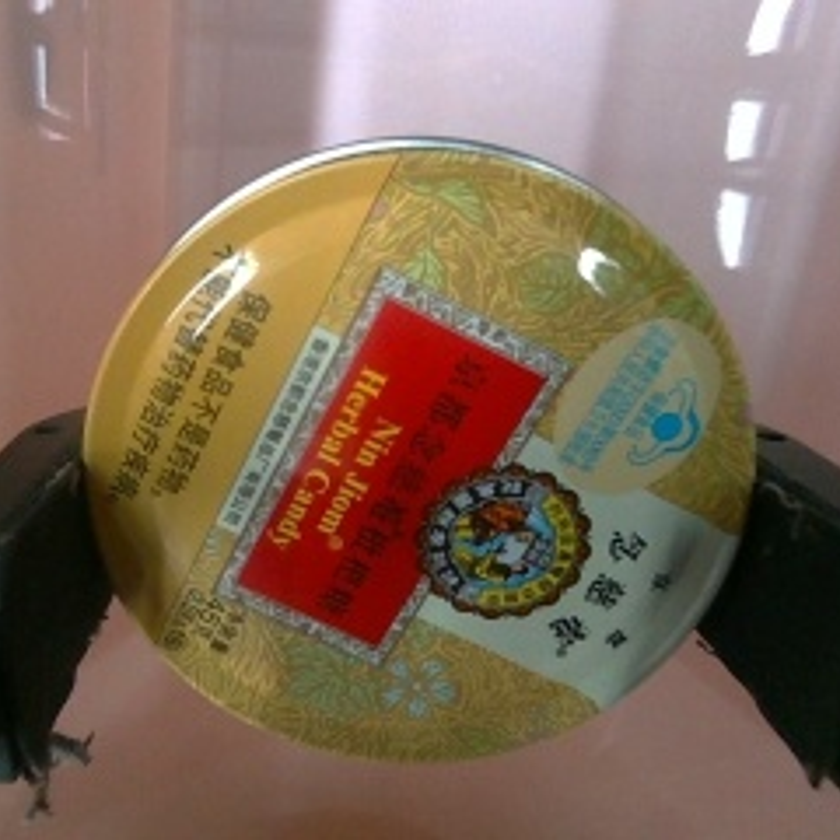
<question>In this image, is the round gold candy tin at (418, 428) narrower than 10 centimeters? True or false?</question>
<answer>true</answer>
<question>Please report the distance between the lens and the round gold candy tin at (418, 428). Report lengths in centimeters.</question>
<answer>7.6 centimeters</answer>
